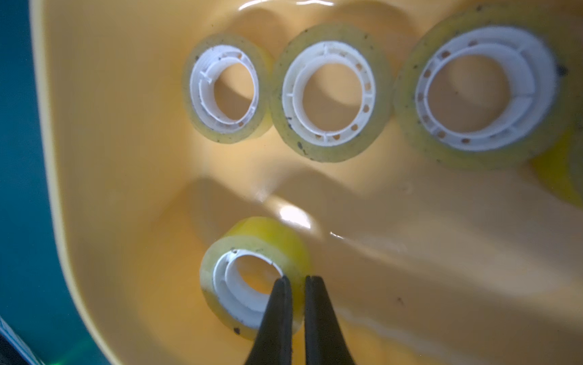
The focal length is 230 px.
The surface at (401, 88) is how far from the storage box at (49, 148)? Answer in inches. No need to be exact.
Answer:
The distance is about 5in.
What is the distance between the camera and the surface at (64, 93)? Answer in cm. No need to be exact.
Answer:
I'd estimate 7cm.
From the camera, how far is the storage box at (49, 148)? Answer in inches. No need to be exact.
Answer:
The depth is 3in.
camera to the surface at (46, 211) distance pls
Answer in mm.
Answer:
It's roughly 208mm from the lens.
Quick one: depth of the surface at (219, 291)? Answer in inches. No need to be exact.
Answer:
Around 4in.
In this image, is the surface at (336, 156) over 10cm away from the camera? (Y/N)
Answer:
N
